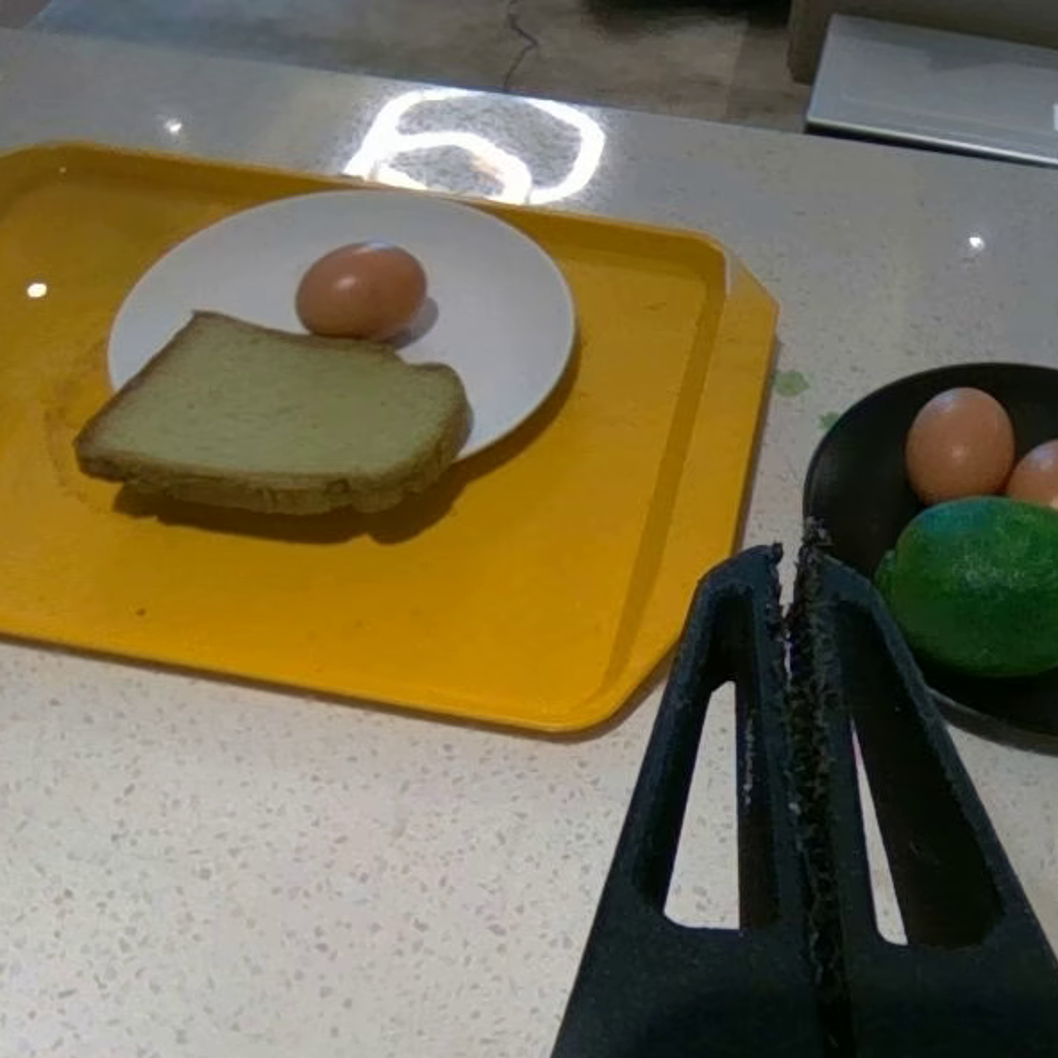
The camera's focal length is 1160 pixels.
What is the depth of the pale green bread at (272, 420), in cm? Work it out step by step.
Physical span ≈ 13.9 cm
Opposite edges: (116, 391), (457, 455)
Span in the image = √((457 − 116)² + (455 − 391)²) = 347 px
Depth = focal length × physical span / span in the image = 1160 × 13.9 / 347 = 46.5 cm
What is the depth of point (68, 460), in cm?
48.3
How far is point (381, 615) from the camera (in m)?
0.443
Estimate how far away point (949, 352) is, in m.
0.552
